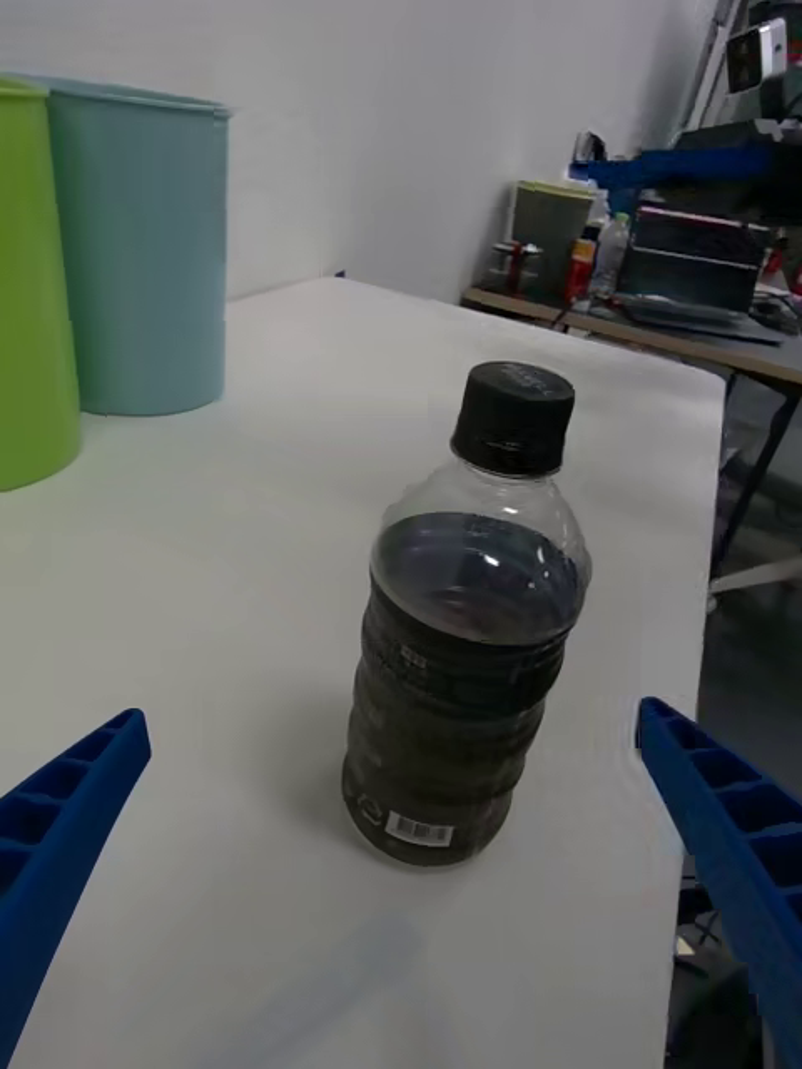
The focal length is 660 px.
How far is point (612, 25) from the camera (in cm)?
189.7
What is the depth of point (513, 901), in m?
0.24
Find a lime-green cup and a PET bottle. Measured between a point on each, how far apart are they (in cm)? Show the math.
Lime-green cup: at (30, 283), depth ≈ 38.5 cm
PET bottle: at (468, 643), depth ≈ 18.6 cm
Difference across the image ≈ 29.8 cm
Depth difference = 38.5 − 18.6 = 19.9 cm
Total distance = √(difference across the image² + depth difference²) = √(29.8² + 19.9²) = 35.8 cm
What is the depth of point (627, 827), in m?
0.27
